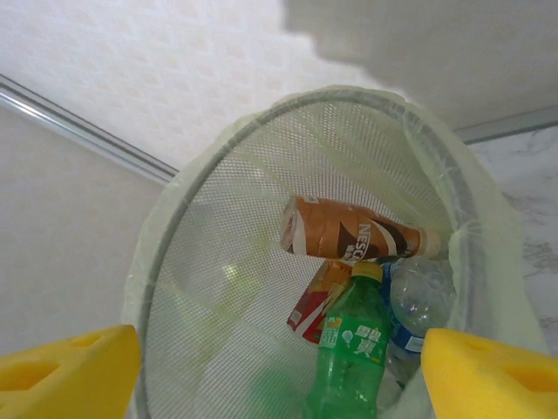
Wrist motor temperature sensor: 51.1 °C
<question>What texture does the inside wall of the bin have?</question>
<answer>It has a fine mesh texture, like a grid of tiny holes.</answer>
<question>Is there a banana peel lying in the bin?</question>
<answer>No, there is no banana peel to be seen in the bin.</answer>
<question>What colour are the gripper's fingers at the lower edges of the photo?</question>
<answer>Yellow</answer>
<question>Distance from the brown-labelled bottle located at <354, 231> to the yellow cap located at <367, 271>? I need it in centimetres. A rough figure will do. Write numbers in words.</question>
<answer>four centimetres</answer>
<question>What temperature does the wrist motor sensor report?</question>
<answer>51.1 °C</answer>
<question>Depth to the spot at pixel <438, 338>, please. I need it in centimetres. A rough figure will do. Write numbers in words.</question>
<answer>eight centimetres</answer>
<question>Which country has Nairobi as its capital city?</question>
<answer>Kenya</answer>
<question>Camera distance of the brown-labelled bottle located at <354, 231>? I need it in centimetres. A rough figure will do. Write numbers in words.</question>
<answer>thirty-two centimetres</answer>
<question>The spot at pixel <514, 58>: how much farther than the spot at pixel <120, 401>? I need it in centimetres. A rough figure will do. Write numbers in words.</question>
<answer>twenty-seven centimetres</answer>
